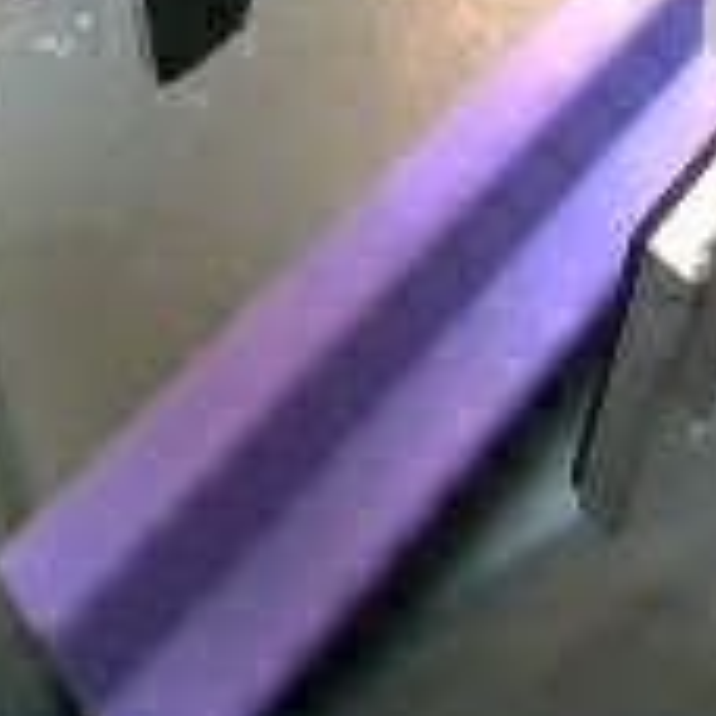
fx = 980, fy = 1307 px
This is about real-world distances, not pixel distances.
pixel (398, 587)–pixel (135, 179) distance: 9.7 centimeters.
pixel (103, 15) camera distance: 24.9 centimeters.
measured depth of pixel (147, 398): 19.7 centimeters.
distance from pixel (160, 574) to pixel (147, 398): 5.6 centimeters.
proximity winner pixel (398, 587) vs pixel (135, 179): Pixel (398, 587).
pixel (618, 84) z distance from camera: 18.5 centimeters.
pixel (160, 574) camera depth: 14.5 centimeters.
